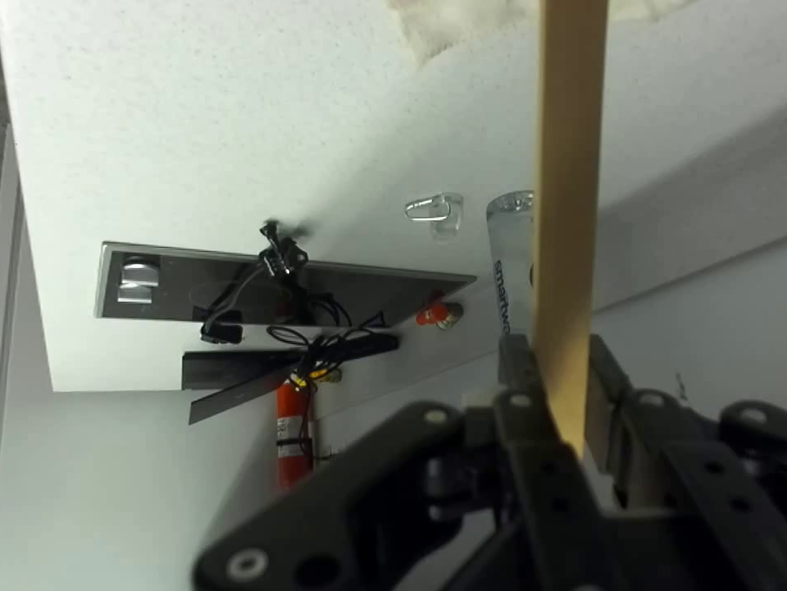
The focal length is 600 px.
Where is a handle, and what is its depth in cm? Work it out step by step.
Position in the image: (570, 189)
Edge pixels: (534, 227), (596, 230)
Apparent size = sqrt((596 - 534)^2 + (230 - 227)^2) = 62 px
Actual size: about 1.4 cm
Distance = focal length * actual size / apparent size = 600 * 1.4 / 62 = 13.5 cm
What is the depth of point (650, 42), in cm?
44.6
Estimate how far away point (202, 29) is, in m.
0.396
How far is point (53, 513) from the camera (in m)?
1.432
